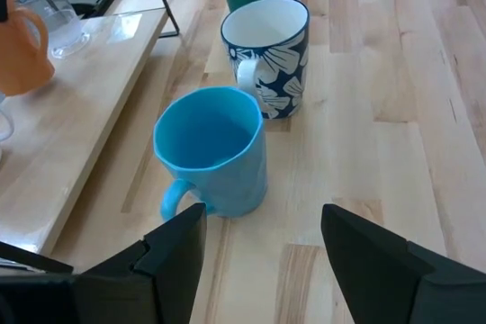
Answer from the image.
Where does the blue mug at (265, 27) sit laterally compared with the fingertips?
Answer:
0.7 inches to the right
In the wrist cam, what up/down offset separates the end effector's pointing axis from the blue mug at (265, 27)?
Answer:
3.4 inches up
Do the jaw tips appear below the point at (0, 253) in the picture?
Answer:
no
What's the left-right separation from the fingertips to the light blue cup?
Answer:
1.5 inches to the left
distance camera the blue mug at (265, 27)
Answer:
roughly 12.1 inches
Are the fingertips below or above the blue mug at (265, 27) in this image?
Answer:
below
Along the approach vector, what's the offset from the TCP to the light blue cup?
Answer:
roughly 7.0 inches
